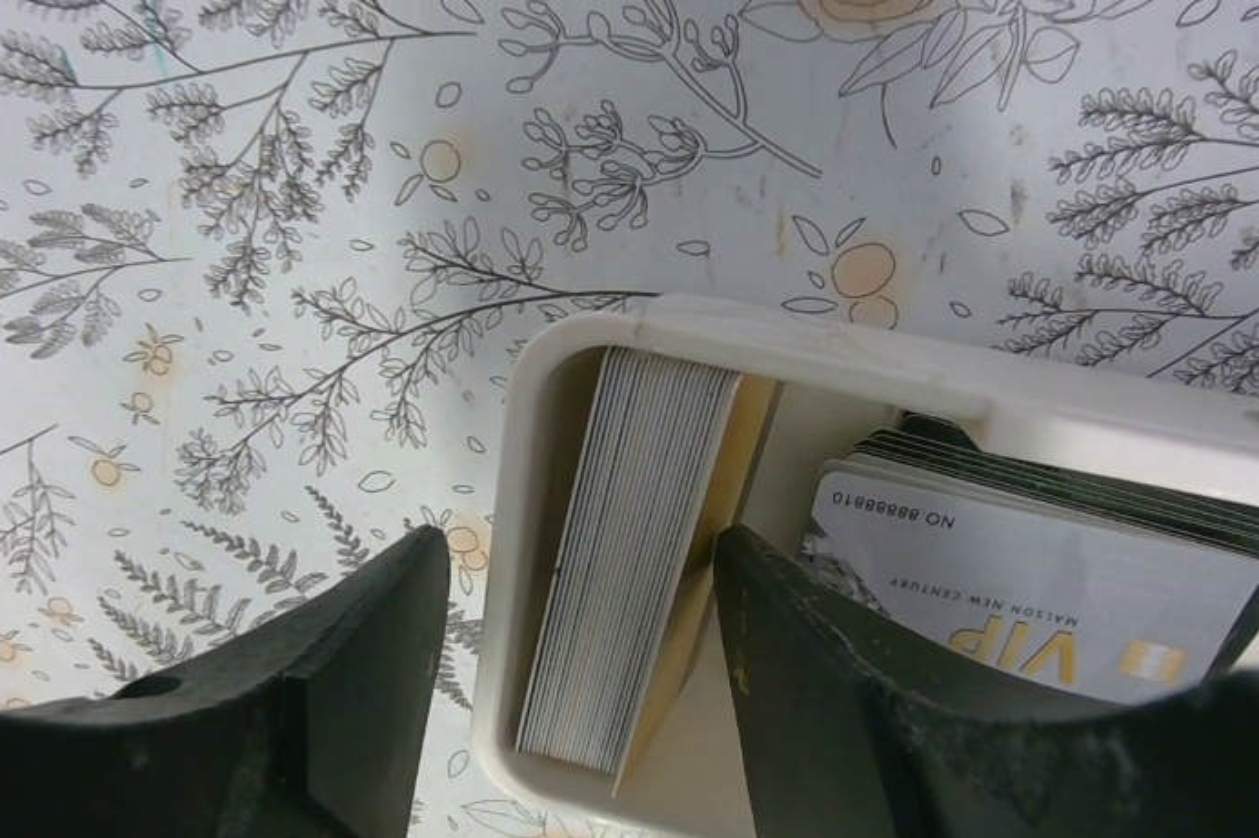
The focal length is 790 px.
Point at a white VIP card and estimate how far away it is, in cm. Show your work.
Pixel: (1094, 608)
Edge pixels: (805, 539), (1223, 638)
Size in the image = sqrt((1223 - 805)^2 + (638 - 539)^2) = 430 px
Real size: about 8.3 cm
Depth = focal length * real size / size in the image = 790 * 8.3 / 430 = 15.2 cm
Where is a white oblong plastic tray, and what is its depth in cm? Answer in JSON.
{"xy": [1243, 449], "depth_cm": 10.9}
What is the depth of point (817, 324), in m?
0.16
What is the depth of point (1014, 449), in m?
0.11
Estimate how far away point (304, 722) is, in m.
0.07
